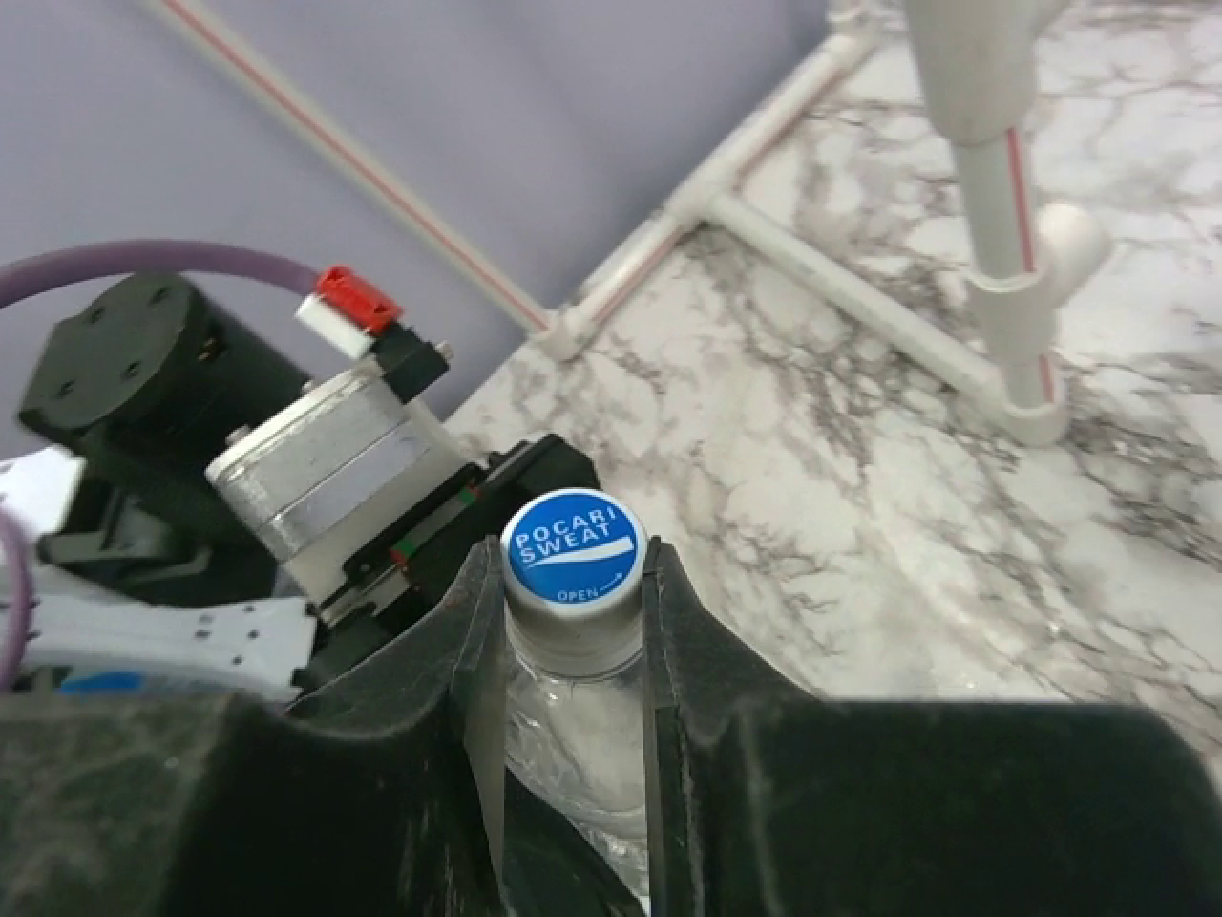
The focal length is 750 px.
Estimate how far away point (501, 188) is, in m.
0.691
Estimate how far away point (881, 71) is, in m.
0.653
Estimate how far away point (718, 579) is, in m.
0.534
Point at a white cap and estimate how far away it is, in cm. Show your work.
Position in the image: (575, 543)
Edge pixels: (573, 490), (573, 675)
Size in pixels = 675 - 490 = 185 px
Physical size ~ 3.5 cm
Depth = focal length * physical size / size in pixels = 750 * 3.5 / 185 = 14.2 cm
